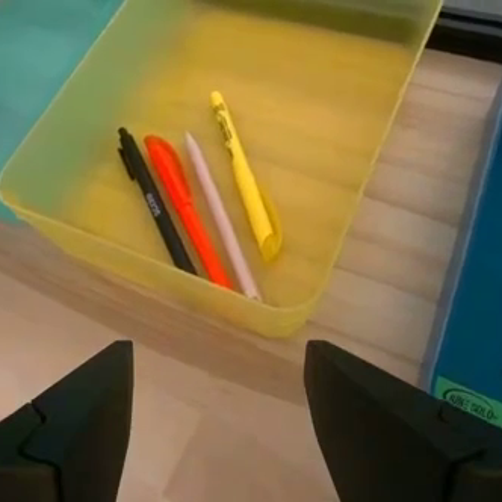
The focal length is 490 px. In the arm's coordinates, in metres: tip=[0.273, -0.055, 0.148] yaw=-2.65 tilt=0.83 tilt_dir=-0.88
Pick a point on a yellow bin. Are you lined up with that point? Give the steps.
Yellow bin: pixel (153, 227)
Where the gripper would land if lowered vertically: (271, 444)
Offset right in the picture ≈ -0.067 m
Offset up in the picture ≈ 0.137 m
Picture right, in the arm's axes = (cos(yaw), sin(yaw)) = (cos(-2.65), sin(-2.65)) = (-0.882, -0.472)
Picture up, in the arm's axes = (-sin(yaw), cos(yaw)) = (0.472, -0.882)
Move = offset right × picture right + offset up × picture up = -0.067 × (-0.882, -0.472) + 0.137 × (0.472, -0.882) = (0.124, -0.089) m
Target = tip + move = (0.273, -0.055) + (0.124, -0.089) = (0.397, -0.144) m
Length of the move = √(0.124² + (-0.089)²) = 0.153 m
Lined up (within 0.02 m)? 0.153 ≥ 0.02, so no
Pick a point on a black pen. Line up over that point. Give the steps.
Black pen: pixel (148, 197)
Where the gripper would land if lowered vertically: (271, 444)
Offset right in the picture ≈ -0.068 m
Offset up in the picture ≈ 0.154 m
Picture right, in the arm's axes = (cos(yaw), sin(yaw)) = (cos(-2.65), sin(-2.65)) = (-0.882, -0.472)
Picture up, in the arm's axes = (-sin(yaw), cos(yaw)) = (0.472, -0.882)
Move = offset right × picture right + offset up × picture up = -0.068 × (-0.882, -0.472) + 0.154 × (0.472, -0.882) = (0.133, -0.104) m
Target = tip + move = (0.273, -0.055) + (0.133, -0.104) = (0.406, -0.159) m
Length of the move = √(0.133² + (-0.104)²) = 0.169 m
Lined up before the move (within 0.02 m)? 0.169 ≥ 0.02, so no
